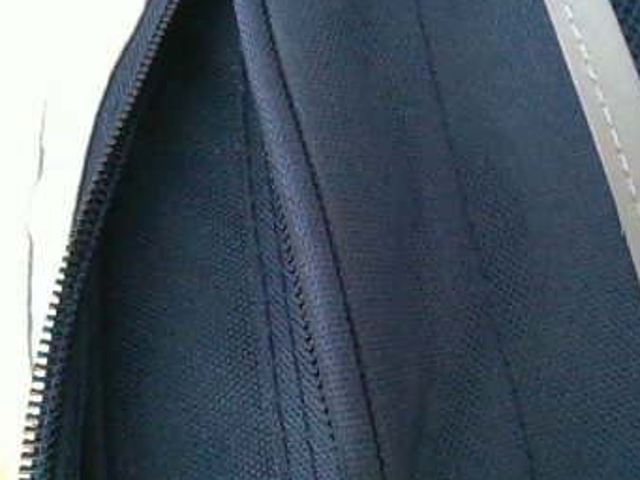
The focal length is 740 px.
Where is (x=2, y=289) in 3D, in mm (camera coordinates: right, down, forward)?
(-197, 31, 475)

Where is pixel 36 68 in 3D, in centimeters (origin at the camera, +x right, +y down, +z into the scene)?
(-18.4, -11.2, 50.0)

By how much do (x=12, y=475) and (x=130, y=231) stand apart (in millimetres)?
373

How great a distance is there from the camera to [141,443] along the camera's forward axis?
4.68 inches

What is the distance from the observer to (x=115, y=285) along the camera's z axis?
0.409ft

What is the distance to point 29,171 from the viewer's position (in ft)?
1.59

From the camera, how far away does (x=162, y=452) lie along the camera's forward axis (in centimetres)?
11.8

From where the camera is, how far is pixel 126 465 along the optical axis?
0.389ft

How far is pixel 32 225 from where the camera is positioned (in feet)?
1.54

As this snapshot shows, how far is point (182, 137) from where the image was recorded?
12.7cm

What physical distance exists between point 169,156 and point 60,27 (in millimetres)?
413

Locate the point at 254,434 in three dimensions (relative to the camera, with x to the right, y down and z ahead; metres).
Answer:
(-0.010, 0.030, 0.113)

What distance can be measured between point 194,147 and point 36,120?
1.317ft

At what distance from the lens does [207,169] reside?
12.6 cm

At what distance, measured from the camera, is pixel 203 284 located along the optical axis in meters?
0.12

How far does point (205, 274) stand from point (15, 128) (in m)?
0.42
